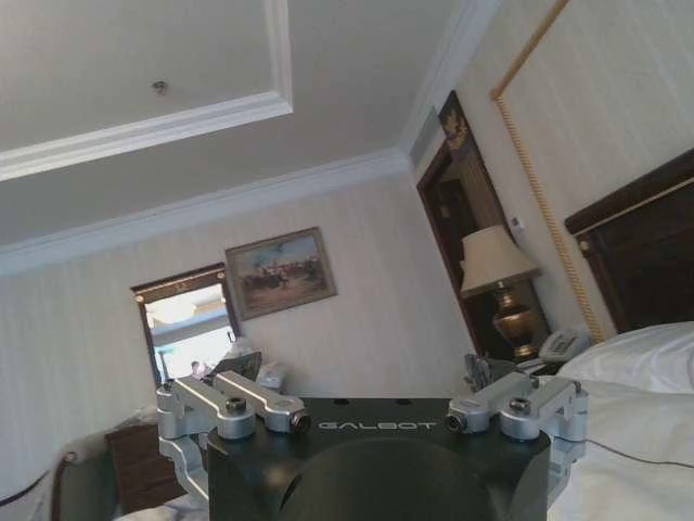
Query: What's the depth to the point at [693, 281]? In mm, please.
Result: 1401 millimeters
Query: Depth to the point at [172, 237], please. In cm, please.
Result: 352.9 centimeters
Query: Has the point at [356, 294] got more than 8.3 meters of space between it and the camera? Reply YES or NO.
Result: NO
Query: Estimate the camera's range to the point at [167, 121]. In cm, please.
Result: 262.6 centimeters
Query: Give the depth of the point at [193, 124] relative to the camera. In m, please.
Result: 2.670 meters
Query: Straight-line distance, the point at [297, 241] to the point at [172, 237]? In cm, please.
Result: 103.5 centimeters
